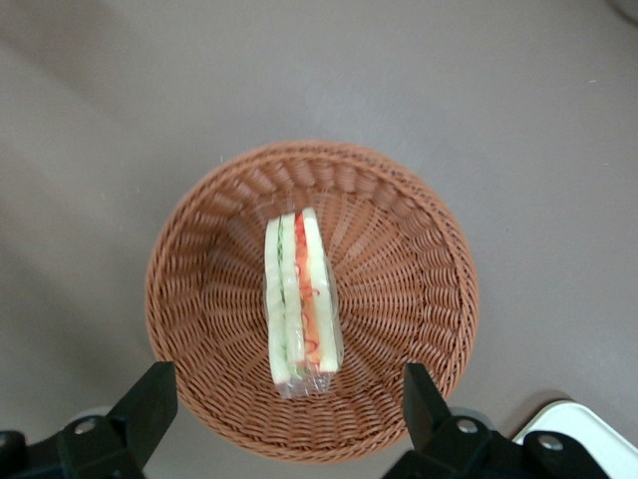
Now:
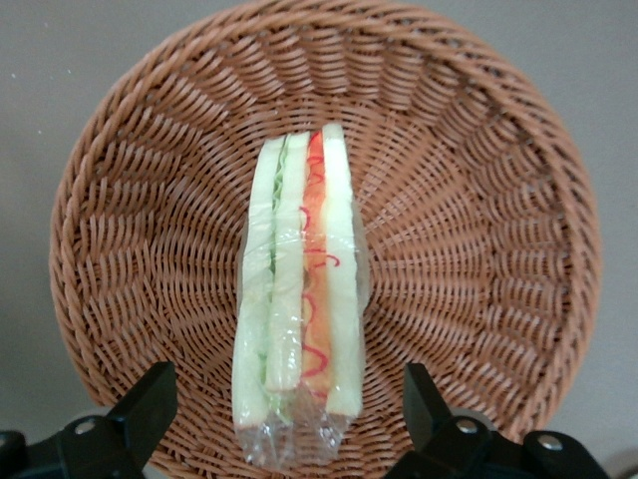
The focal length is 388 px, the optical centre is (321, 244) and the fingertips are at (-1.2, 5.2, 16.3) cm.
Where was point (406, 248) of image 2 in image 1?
[364, 276]
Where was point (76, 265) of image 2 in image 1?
[161, 312]
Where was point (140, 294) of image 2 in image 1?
[197, 326]
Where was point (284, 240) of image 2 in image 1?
[288, 284]
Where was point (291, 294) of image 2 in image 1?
[295, 313]
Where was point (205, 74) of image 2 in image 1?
[230, 189]
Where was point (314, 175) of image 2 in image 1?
[300, 242]
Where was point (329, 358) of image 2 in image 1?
[318, 343]
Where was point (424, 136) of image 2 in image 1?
[366, 205]
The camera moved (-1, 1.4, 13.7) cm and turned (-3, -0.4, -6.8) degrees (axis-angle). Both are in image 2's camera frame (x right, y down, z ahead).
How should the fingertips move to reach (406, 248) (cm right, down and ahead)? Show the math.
In image 1: (364, 276)
Lens distortion: small
Corrected for the turn = (364, 276) rotated by (3, 0.4, 6.8) degrees = (364, 261)
Shift in x = 364 - 406 = -42 px
Pixels from centre = 364 - 321 = 43 px
Depth = (focal length · move right - pixels from centre · move ahead) / shift = (388 · (-1) - 43 · 13.7) / (-42) = (-388 - 589.1) / (-42) = -977.1 / (-42) = 23.3 cm
Right of the camera = (x - centre x) · depth / focal length = (406 - 321) · 23.3 / 388 = 5.1 cm
Down from the camera = (y - centre y) · depth / focal length = (248 - 244) · 23.3 / 388 = 0.2 cm
Offset = (right, down, depth) - fingertips = (5.1, 0.2, 23.3) - (-1.2, 5.2, 16.3) = (6.3, -5.0, 7.0) cm
Is that point where the fingertips would close? no
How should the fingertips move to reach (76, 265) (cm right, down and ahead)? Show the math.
In image 1: (161, 312)
Lens distortion: small
Corrected for the turn = (161, 312) rotated by (3, 0.4, 6.8) degrees = (160, 272)
Shift in x = 160 - 76 = 84 px
Pixels from centre = 160 - 321 = -161 px
Depth = (focal length · move right - pixels from centre · move ahead) / shift = (388 · (-1) - (-161) · 13.7) / 84 = (-388 - (-2205.7)) / 84 = 1817.7 / 84 = 21.6 cm
Right of the camera ≈ -13.8 cm
Down from the camera ≈ 1.2 cm
Offset = (right, down, depth) - fingertips = (-13.8, 1.2, 21.6) - (-1.2, 5.2, 16.3) = (-12.6, -4.0, 5.3) cm
Is that point where the fingertips would close? no
